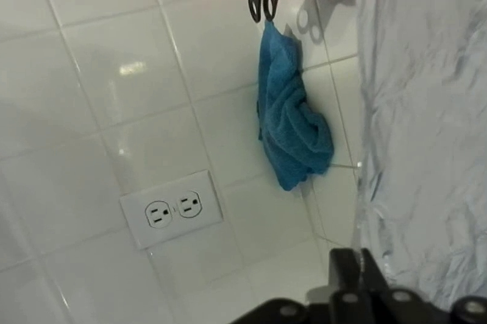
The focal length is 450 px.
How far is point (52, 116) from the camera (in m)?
0.500
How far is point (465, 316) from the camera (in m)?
0.116
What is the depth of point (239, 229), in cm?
61.3
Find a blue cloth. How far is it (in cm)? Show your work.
Position in the image: (295, 137)
Edge pixels: (260, 46), (309, 173)
Span in pixels = √((309 − 260)² + (173 − 46)²) = 136 px
True span ≈ 16.3 cm
Depth = focal length × true span ÷ span in pixels = 450 × 16.3 ÷ 136 = 53.9 cm
